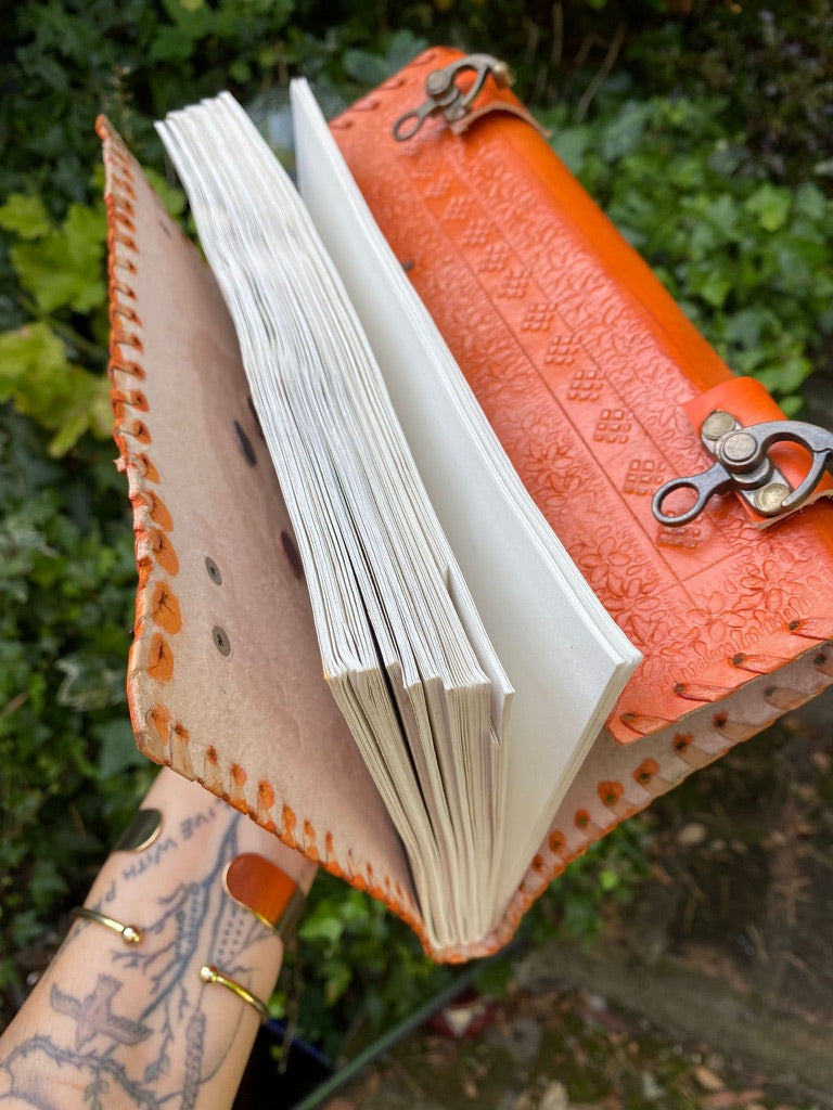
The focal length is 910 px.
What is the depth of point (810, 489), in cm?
19.6
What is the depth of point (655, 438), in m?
0.224
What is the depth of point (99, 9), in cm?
39.8
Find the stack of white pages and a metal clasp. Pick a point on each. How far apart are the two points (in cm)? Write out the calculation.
Stack of white pages: at (399, 521), depth ≈ 20.6 cm
Metal clasp: at (452, 92), depth ≈ 27.3 cm
Difference across the image ≈ 13.2 cm
Depth difference = 27.3 − 20.6 = 6.7 cm
Straight-line distance = √(difference across the image² + depth difference²) = √(13.2² + 6.7²) = 14.8 cm
